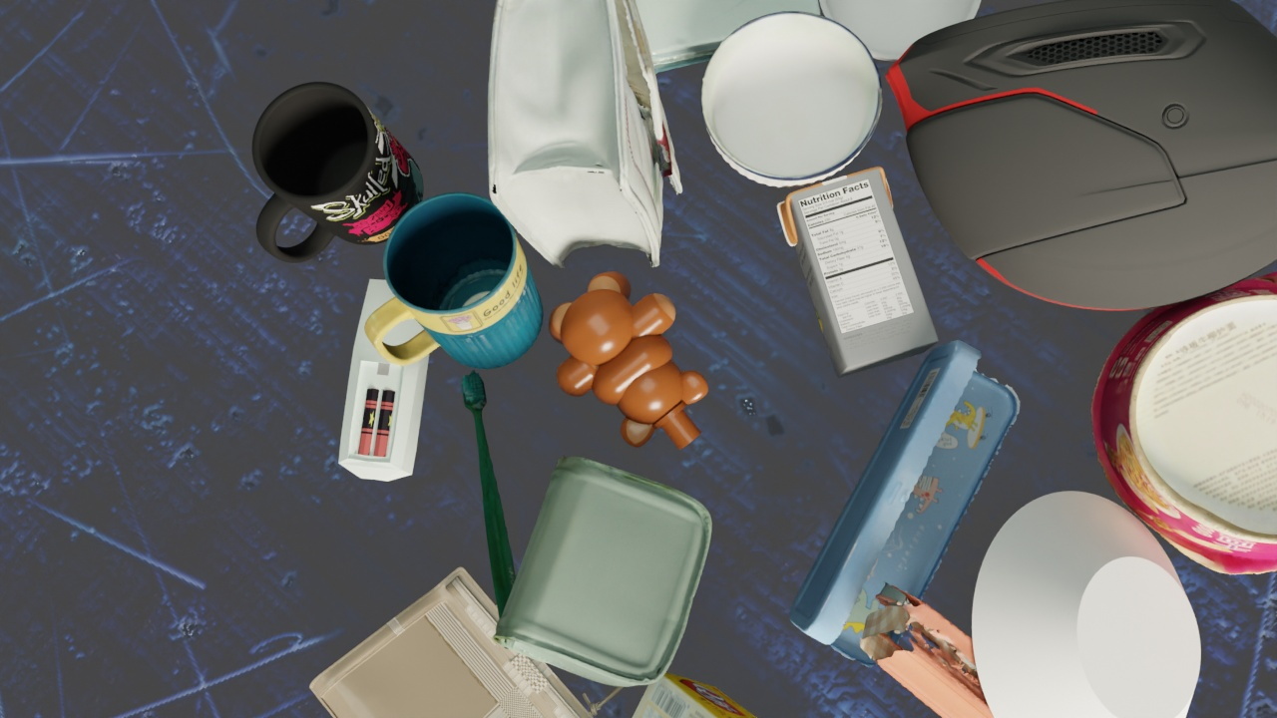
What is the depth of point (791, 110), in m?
0.597
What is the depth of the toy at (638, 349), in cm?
62.1
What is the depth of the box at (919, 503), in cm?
57.7
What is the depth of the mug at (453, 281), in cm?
60.0
